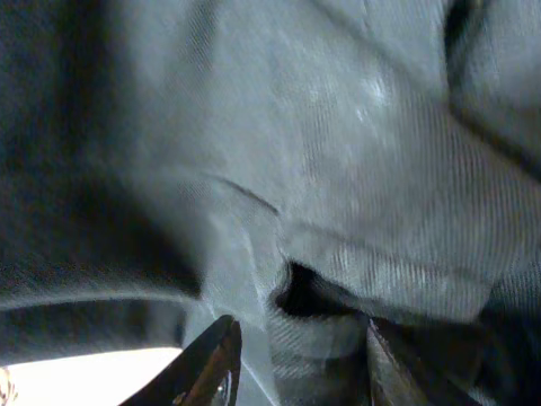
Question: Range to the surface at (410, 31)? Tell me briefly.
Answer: Close to 8.3 centimeters.

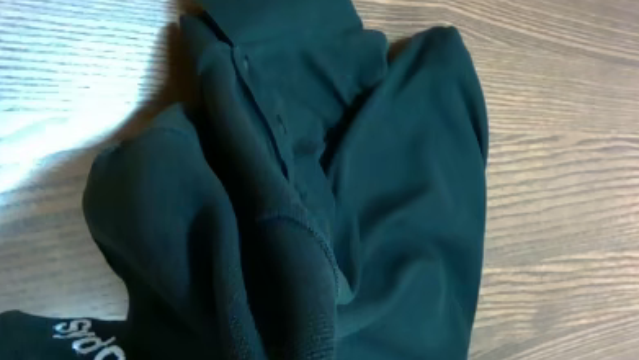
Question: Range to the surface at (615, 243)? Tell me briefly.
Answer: Close to 58.8 centimeters.

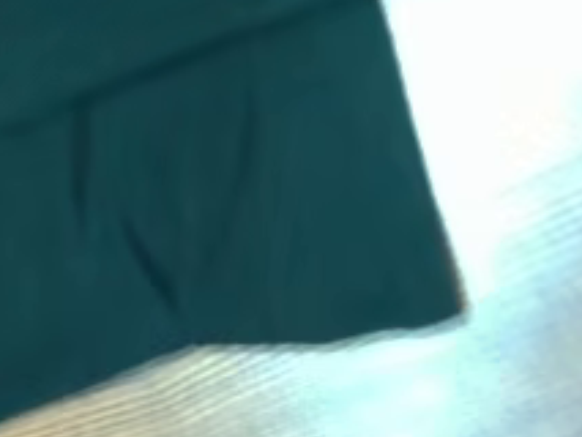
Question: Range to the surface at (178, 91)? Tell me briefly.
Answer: Close to 38.2 centimeters.

